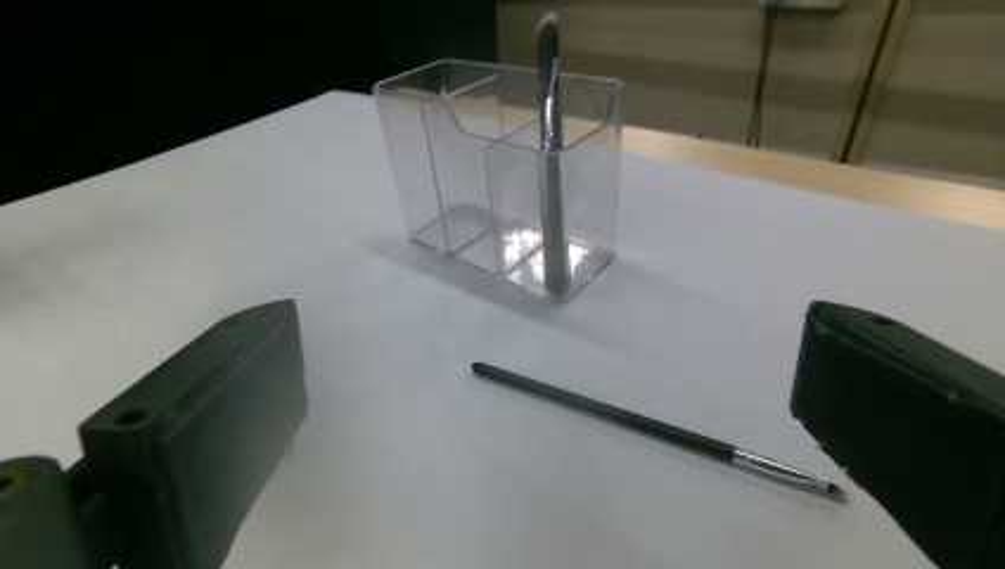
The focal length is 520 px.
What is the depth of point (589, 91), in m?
0.26
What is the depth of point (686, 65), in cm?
137.4
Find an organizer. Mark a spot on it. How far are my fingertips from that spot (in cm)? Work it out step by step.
Where the fingertips would meet: pixel (542, 313), depth ≈ 11.2 cm
Organizer: pixel (470, 176), depth ≈ 26.5 cm
Ahead = object depth − fingertip depth = 26.5 − 11.2 = 15.3 cm
Right of the fingertips ≈ -2.5 cm
Down from the fingertips ≈ -6.1 cm
Distance = √(ahead² + right² + down²) = √(15.3² + (-2.5)² + (-6.1)²) = 16.7 cm
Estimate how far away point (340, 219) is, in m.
0.38
